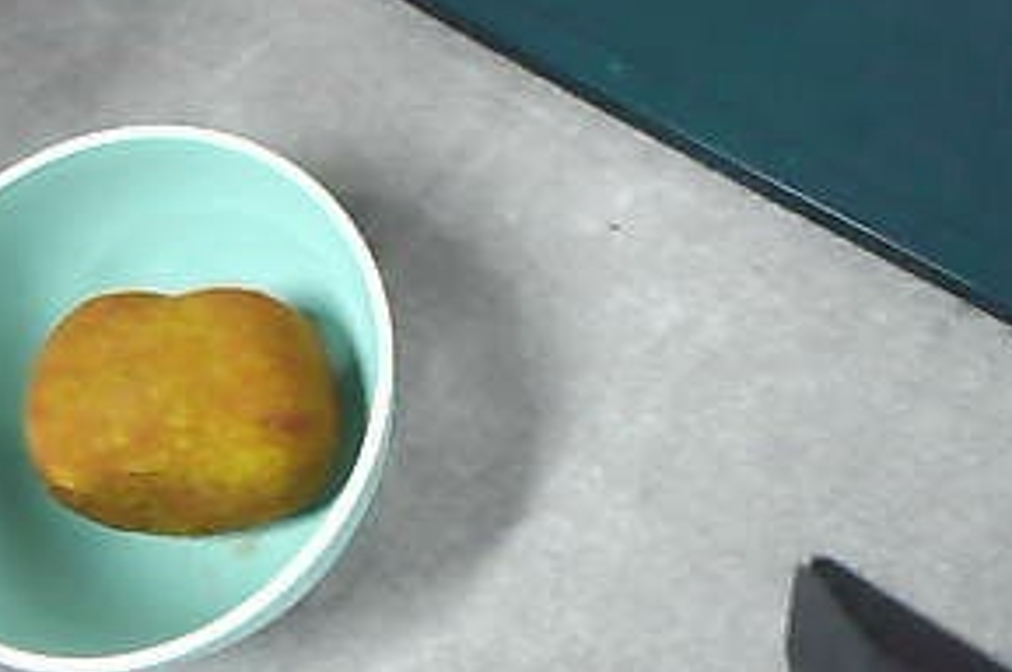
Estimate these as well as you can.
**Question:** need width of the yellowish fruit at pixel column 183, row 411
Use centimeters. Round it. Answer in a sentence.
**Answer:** It's about 7 centimeters across.

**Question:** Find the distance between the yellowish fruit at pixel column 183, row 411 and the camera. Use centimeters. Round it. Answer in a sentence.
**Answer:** It's about 33 centimeters away.

